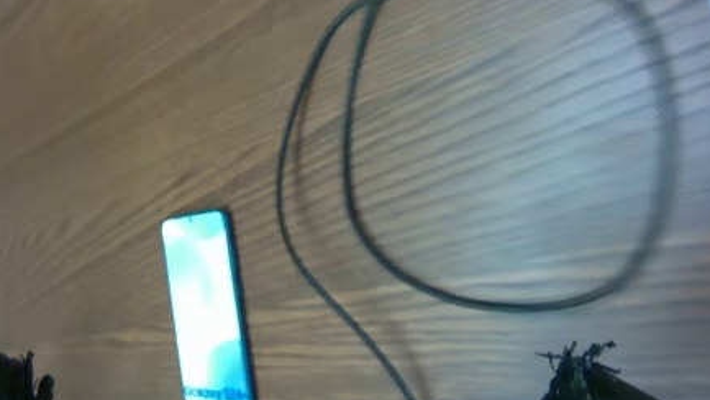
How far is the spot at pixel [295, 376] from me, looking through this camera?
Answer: 388 mm
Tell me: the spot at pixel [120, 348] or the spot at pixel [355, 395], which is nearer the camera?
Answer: The spot at pixel [355, 395]
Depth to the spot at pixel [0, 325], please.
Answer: 587 mm
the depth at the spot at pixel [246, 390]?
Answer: 399 mm
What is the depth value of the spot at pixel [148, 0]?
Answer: 452 mm
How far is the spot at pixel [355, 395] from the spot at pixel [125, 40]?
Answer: 366 mm
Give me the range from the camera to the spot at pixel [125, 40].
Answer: 467 mm
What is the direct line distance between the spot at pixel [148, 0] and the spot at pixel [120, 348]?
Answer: 322 mm
